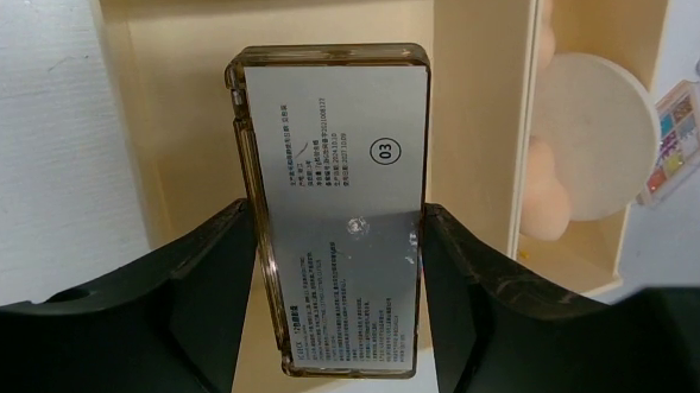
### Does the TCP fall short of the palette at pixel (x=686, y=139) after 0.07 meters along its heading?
Yes.

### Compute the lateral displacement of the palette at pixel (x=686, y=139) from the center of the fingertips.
0.250 meters to the right.

